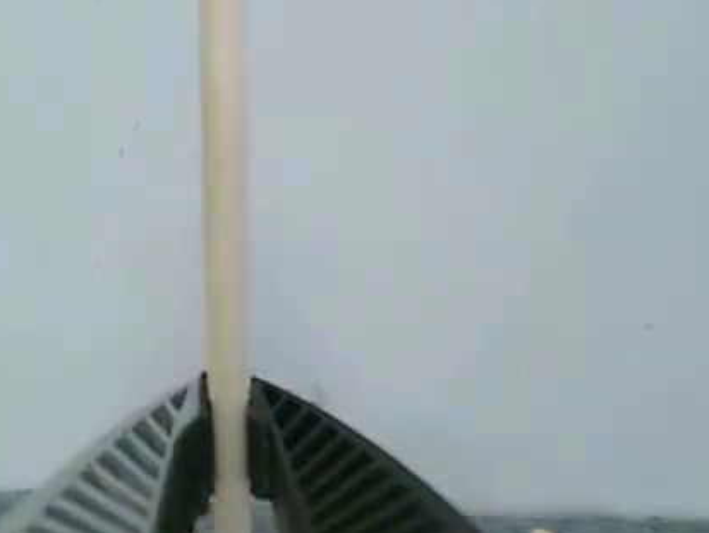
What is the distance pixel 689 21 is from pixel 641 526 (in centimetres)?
30.3

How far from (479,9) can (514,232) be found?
105 mm

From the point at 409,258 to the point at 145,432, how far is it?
25.7 cm

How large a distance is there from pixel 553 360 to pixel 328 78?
196 millimetres

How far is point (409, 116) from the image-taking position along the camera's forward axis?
1.053ft

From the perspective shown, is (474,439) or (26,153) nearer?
(26,153)

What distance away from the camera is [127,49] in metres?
0.28

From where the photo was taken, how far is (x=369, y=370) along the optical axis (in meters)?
0.39

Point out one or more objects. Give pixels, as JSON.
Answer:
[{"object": "wooden chopstick", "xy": [224, 114]}]

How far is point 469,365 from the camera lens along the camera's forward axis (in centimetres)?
39.9

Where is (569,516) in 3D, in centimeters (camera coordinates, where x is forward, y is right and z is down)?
(47.9, 12.7, 14.9)

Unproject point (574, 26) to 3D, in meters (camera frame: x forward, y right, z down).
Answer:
(0.317, 0.086, -0.094)

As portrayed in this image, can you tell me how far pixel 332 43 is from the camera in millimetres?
298

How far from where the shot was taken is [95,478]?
0.318 feet

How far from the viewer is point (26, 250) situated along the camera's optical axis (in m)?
0.31

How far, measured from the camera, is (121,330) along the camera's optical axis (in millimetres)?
342

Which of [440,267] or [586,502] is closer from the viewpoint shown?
[440,267]
